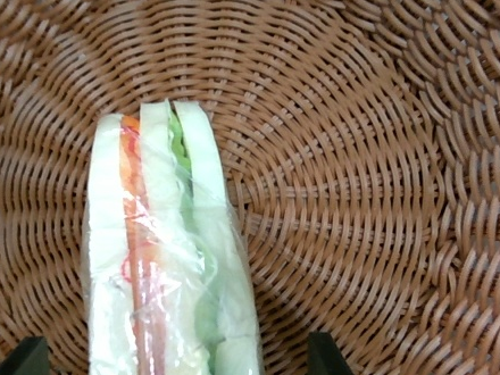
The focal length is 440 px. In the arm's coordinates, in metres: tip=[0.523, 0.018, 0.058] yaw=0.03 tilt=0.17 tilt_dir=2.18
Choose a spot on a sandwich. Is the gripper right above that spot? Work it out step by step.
Sandwich: pixel (172, 298)
Going straight down, the gripper lands at: (175, 320)
Offset right in the image: about 0.006 m
Offset up in the image: about 0.019 m
Image right, in the arm's axes = (cos(yaw), sin(yaw)) = (cos(0.03), sin(0.03)) = (1.000, 0.030)
Image up, in the arm's axes = (-sin(yaw), cos(yaw)) = (-0.030, 1.000)
Move = offset right * image right + offset up * image up = 0.006 * (1.000, 0.030) + 0.019 * (-0.030, 1.000) = (0.005, 0.019) m
Goal = tip + move = (0.523, 0.018) + (0.005, 0.019) = (0.528, 0.037) m
Distance to move = sqrt(0.005^2 + 0.019^2) = 0.01965 m
Lined up (within 0.02 m)? 0.01965 < 0.02, so yes
